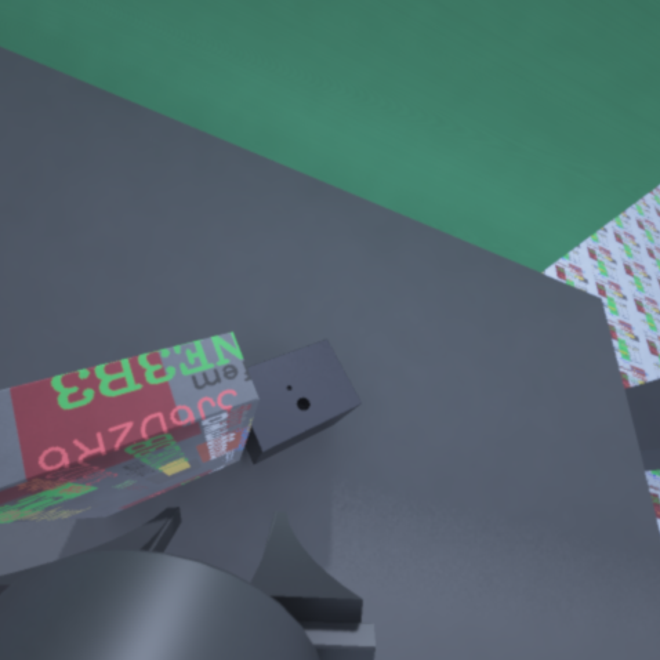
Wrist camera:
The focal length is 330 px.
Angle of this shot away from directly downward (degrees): 34
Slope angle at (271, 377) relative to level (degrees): 0
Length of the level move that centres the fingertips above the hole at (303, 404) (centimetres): 8.8
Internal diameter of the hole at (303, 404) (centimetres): 1.1
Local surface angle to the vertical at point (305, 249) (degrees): 90
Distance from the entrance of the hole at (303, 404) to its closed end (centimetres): 1.7
